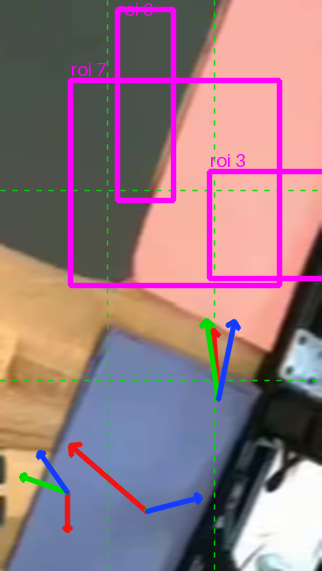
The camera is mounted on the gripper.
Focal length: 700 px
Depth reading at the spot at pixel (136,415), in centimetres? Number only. 55
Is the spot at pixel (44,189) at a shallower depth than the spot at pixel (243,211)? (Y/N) Y
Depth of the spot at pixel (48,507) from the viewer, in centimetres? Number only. 50
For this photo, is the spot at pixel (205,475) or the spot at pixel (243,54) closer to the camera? spot at pixel (243,54)
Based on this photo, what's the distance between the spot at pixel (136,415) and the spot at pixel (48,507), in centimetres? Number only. 10
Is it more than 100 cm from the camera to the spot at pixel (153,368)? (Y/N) N
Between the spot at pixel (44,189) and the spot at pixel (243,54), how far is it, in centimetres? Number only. 19
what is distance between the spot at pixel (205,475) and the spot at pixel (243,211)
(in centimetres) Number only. 25
